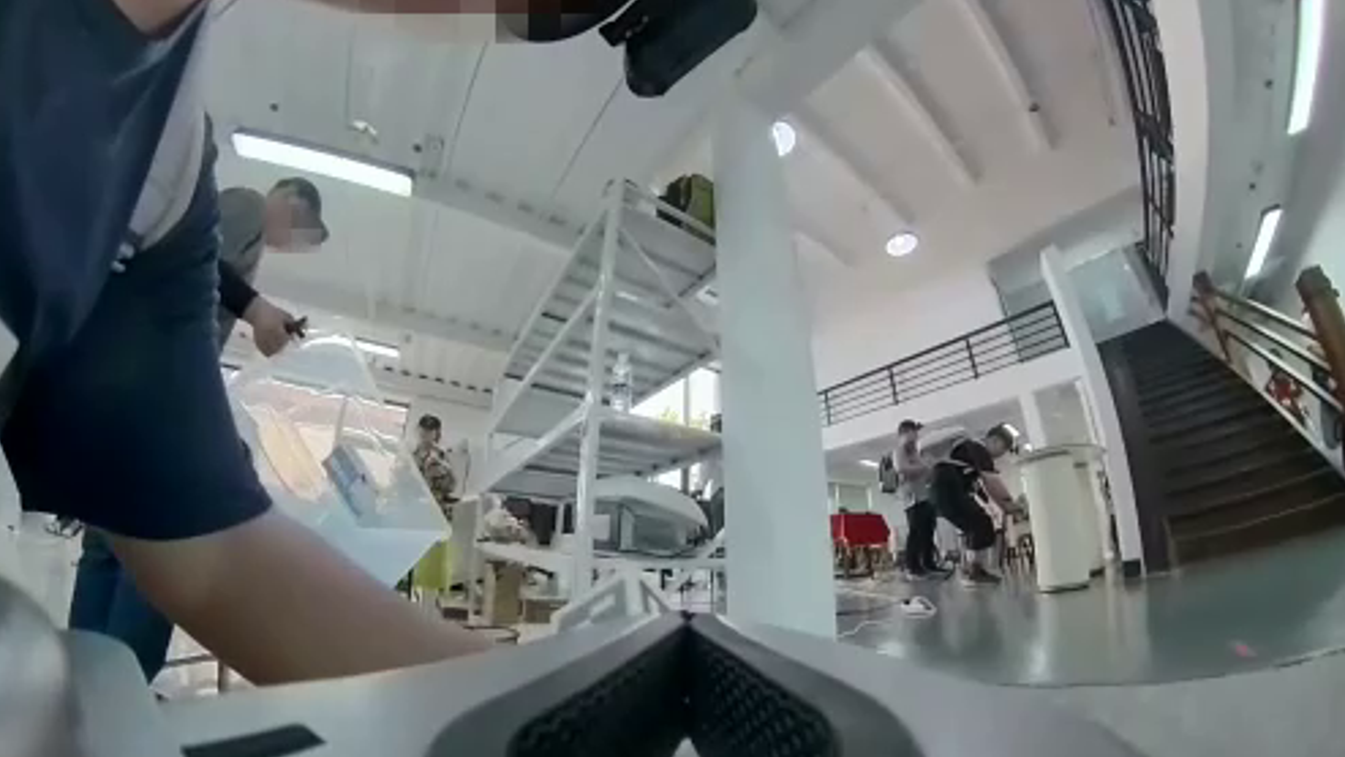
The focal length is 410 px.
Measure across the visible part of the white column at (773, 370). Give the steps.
Real size ~ 30.9 cm
Endpoints: (721, 372), (813, 369)
Size in pixels = sqrt((813 - 721)**2 + (372 - 369)**2) = 92 px
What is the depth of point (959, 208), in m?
6.126
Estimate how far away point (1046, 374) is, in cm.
503.3
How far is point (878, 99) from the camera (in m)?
4.423
